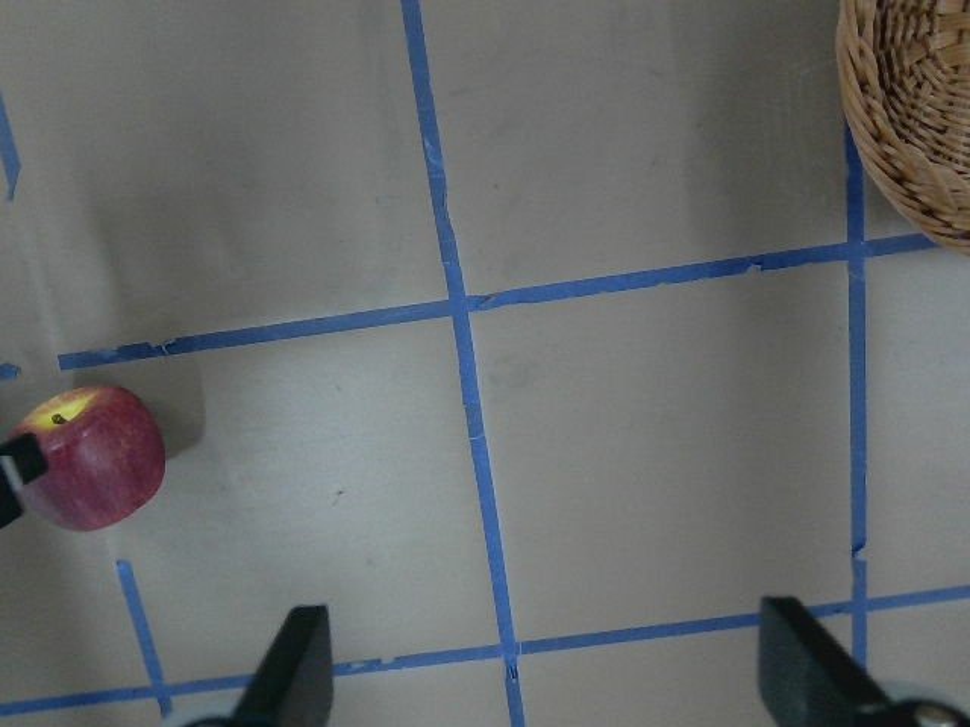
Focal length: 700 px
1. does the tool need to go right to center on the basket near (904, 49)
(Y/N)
Y
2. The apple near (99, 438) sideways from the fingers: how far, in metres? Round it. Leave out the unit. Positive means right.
-0.22
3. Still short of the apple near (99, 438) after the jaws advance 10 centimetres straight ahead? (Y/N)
Y
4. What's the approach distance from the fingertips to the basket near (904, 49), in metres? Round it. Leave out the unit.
0.23
